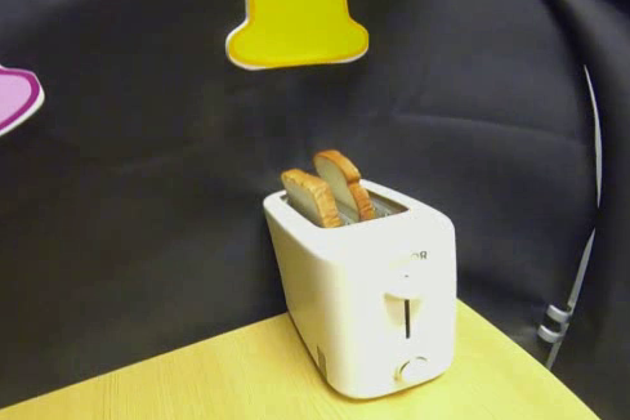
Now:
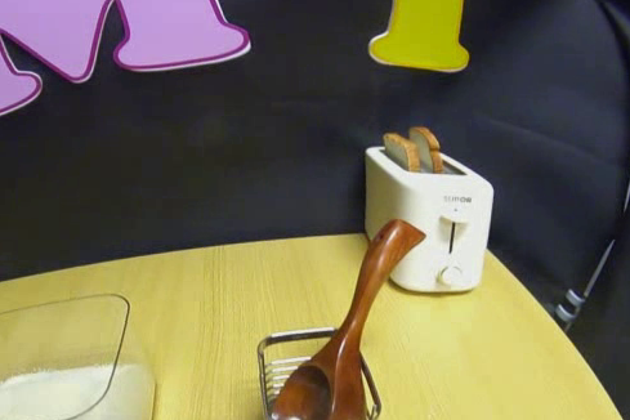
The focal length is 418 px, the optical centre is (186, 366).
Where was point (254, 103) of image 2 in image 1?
[86, 179]
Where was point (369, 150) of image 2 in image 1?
[266, 200]
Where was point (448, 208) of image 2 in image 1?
[396, 276]
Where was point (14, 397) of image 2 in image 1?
out of view
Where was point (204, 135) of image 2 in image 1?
[34, 241]
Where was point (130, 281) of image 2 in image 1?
out of view
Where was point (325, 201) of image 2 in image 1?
[228, 280]
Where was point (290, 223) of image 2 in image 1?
[188, 322]
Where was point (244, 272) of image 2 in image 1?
[141, 406]
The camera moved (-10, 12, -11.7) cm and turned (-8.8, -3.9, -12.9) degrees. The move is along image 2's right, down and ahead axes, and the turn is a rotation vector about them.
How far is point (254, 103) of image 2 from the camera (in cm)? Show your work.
In image 1: (86, 179)
Lens distortion: too large to triangulate
Depth ~ 41.0 cm
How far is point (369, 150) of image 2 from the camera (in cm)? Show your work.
In image 1: (266, 200)
Lens distortion: too large to triangulate
Depth ~ 46.6 cm
